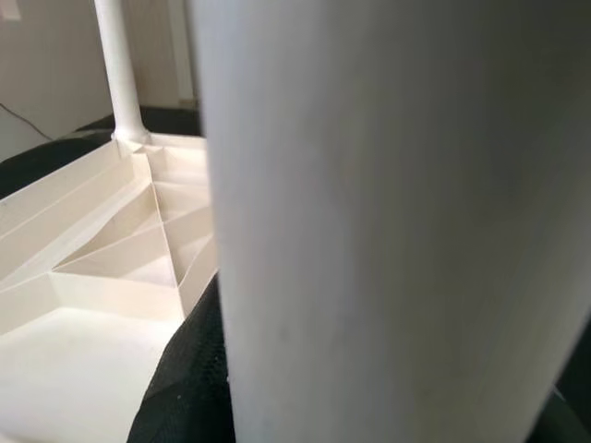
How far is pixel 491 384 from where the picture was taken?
0.205 feet

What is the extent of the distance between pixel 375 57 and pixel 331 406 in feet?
0.184

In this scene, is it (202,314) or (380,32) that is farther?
(202,314)

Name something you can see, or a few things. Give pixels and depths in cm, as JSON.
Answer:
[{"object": "leg", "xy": [388, 222], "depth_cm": 5.2}]

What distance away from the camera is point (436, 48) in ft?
0.142

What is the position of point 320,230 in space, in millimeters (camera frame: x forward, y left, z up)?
(55, -3, -2)

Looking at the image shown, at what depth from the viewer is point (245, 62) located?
2.04 inches

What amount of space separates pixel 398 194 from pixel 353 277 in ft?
0.047

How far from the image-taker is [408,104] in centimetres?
4.6

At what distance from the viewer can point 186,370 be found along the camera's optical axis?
0.063 m

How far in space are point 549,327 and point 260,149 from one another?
2.20 inches

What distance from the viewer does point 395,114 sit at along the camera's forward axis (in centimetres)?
4.6

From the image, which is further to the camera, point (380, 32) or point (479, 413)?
point (479, 413)

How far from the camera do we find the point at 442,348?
5.8cm

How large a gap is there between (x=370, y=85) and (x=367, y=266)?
0.025m

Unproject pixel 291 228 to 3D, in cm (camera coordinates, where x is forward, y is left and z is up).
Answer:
(5.6, 0.1, -0.2)

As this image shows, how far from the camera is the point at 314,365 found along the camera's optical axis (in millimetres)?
63

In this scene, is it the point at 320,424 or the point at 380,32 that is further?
the point at 320,424
